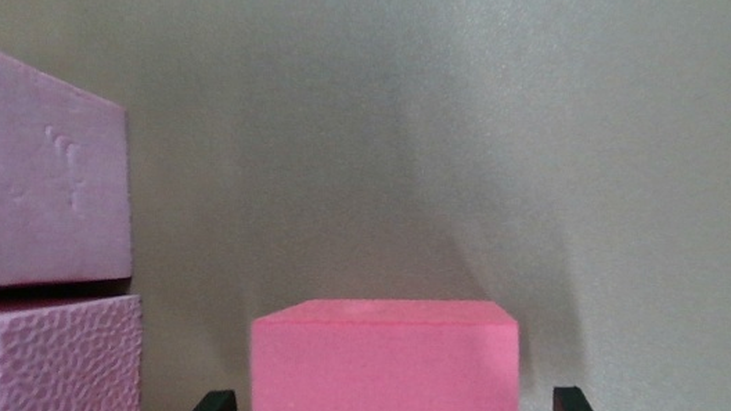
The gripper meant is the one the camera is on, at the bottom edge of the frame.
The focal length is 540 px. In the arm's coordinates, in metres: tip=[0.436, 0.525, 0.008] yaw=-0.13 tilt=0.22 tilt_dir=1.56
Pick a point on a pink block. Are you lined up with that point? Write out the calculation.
Pink block: at (388, 399)
Going straight down, the gripper lands at: (397, 396)
Offset right in the picture ≈ 0.002 m
Offset up in the picture ≈ 0.011 m
Picture right, in the arm's axes = (cos(yaw), sin(yaw)) = (cos(-0.13), sin(-0.13)) = (0.992, -0.130)
Picture up, in the arm's axes = (-sin(yaw), cos(yaw)) = (0.130, 0.992)
Move = offset right × picture right + offset up × picture up = 0.002 × (0.992, -0.130) + 0.011 × (0.130, 0.992) = (0.003, 0.011) m
Goal = tip + move = (0.436, 0.525) + (0.003, 0.011) = (0.439, 0.536) m
Length of the move = √(0.003² + 0.011²) = 0.011 m
Lined up (within 0.02 m)? 0.011 < 0.02, so yes
